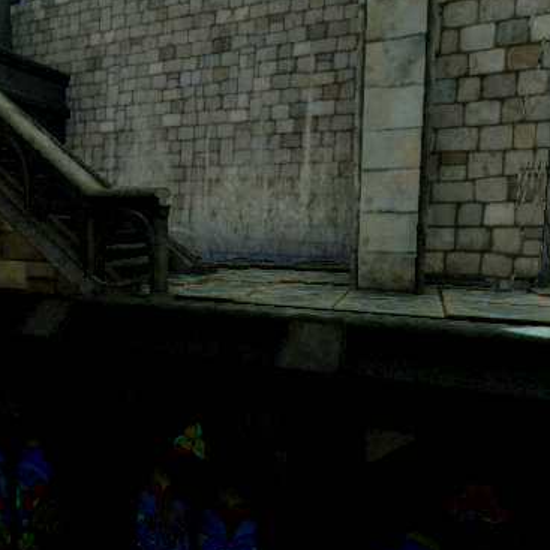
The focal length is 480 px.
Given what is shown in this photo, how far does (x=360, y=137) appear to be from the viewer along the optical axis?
6.29 m

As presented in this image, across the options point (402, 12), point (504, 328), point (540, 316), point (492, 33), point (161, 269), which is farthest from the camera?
point (492, 33)

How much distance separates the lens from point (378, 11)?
612cm

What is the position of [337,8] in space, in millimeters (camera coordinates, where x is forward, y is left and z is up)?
(10304, -1242, 5596)

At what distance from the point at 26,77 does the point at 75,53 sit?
186 cm

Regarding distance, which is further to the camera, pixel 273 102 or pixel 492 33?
pixel 273 102

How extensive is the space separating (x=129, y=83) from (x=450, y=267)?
8885mm

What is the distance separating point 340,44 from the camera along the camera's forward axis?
33.7ft

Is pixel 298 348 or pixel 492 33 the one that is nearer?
pixel 298 348

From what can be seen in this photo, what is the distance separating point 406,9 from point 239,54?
5696mm

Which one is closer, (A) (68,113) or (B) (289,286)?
(B) (289,286)

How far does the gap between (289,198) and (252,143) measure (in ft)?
5.12

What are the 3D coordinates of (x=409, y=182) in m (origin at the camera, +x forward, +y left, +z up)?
(6.23, -1.61, 1.15)

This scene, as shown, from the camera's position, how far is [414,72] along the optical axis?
20.0 ft

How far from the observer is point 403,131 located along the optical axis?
6.19 m

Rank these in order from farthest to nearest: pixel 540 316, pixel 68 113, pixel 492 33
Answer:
pixel 68 113 > pixel 492 33 > pixel 540 316

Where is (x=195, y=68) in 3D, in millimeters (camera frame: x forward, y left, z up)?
(11140, 1928, 4904)

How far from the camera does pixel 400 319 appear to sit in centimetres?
476

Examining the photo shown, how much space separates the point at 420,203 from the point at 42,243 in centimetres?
476

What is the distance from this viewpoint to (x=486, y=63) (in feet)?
22.4

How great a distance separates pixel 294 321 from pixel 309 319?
0.15m

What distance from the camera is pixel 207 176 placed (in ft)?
36.1

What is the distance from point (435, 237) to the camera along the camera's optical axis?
722cm
